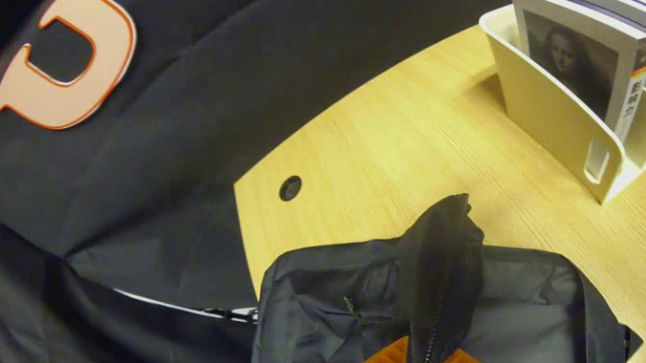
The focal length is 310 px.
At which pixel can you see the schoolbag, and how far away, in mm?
[530,337], 214 mm

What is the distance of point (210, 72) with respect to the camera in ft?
1.571

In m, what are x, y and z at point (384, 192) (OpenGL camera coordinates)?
(0.095, -0.019, -0.468)

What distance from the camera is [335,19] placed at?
0.466 metres

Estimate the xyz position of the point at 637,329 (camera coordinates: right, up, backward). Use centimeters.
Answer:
(33.5, -17.8, -15.9)

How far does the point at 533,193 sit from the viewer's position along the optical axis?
1.074 ft

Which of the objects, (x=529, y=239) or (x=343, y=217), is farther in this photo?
(x=343, y=217)

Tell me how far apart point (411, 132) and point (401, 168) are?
0.083m

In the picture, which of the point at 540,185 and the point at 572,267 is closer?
the point at 572,267

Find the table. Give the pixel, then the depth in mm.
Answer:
(425, 140), 476 mm

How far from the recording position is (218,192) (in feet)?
2.510

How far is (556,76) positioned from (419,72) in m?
0.341

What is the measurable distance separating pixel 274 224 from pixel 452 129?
378mm

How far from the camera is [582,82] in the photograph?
22.2cm

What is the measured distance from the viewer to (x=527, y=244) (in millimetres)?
298

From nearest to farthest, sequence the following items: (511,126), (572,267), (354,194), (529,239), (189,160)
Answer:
(572,267), (529,239), (511,126), (354,194), (189,160)

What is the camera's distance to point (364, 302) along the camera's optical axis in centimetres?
35.0

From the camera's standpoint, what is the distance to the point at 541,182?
0.328 meters

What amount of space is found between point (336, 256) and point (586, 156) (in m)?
0.350
